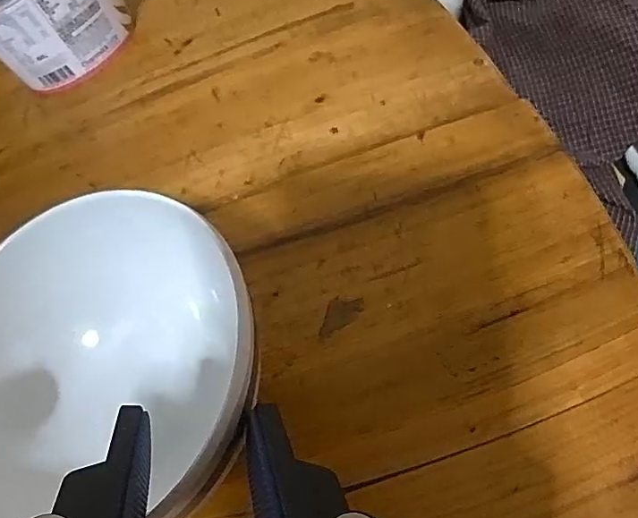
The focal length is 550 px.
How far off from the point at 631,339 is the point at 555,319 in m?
0.03

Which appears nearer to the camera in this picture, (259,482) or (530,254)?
(259,482)

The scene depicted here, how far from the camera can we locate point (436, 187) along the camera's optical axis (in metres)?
0.21

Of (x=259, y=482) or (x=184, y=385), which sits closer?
(x=259, y=482)

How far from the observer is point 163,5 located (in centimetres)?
34.7

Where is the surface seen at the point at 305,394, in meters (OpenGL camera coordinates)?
(-0.004, -0.044, -0.175)

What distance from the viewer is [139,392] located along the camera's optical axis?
0.15 metres

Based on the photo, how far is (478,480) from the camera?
14.8 cm

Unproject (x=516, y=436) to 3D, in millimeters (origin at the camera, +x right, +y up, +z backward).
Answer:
(62, -51, -152)

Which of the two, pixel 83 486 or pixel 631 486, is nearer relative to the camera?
pixel 83 486

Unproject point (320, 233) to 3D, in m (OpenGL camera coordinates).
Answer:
(0.001, 0.010, -0.208)

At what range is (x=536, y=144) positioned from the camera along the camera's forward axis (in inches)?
8.09

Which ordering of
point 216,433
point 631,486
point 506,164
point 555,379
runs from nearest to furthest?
point 216,433
point 631,486
point 555,379
point 506,164

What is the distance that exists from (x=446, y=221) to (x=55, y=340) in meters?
0.14

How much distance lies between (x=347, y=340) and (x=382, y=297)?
1.9 centimetres

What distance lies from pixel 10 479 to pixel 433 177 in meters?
0.18

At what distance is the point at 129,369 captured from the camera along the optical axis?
6.22 inches

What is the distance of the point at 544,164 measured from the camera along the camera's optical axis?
199 mm

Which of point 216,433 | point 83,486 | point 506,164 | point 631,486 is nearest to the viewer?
point 83,486

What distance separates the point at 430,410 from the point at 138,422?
0.310ft

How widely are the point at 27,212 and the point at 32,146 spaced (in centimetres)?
5.8

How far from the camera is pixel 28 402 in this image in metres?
0.15

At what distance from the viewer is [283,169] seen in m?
0.23
